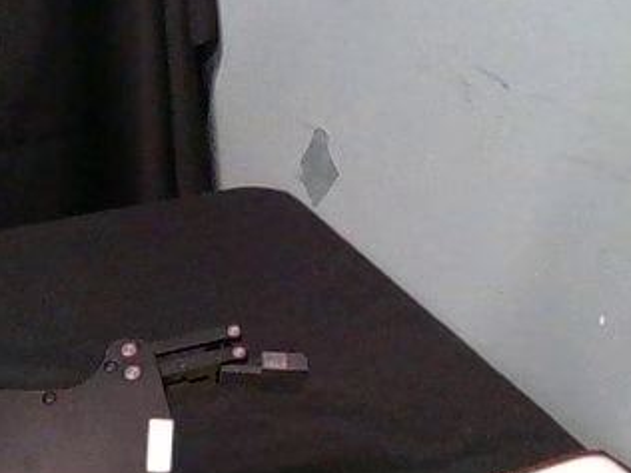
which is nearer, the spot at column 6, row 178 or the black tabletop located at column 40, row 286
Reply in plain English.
The closer one is the black tabletop located at column 40, row 286.
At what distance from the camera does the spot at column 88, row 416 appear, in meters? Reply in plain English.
0.268 m from the camera.
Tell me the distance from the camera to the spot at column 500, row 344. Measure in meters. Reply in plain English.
Close to 0.524 m.
